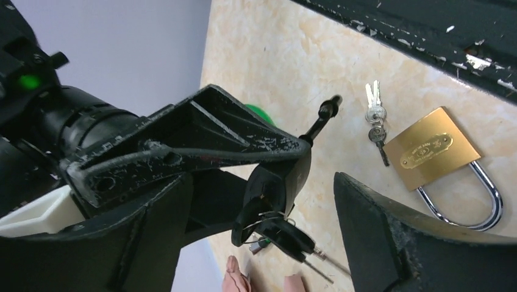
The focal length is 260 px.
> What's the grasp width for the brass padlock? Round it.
6 cm
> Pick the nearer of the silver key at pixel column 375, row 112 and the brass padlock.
the brass padlock
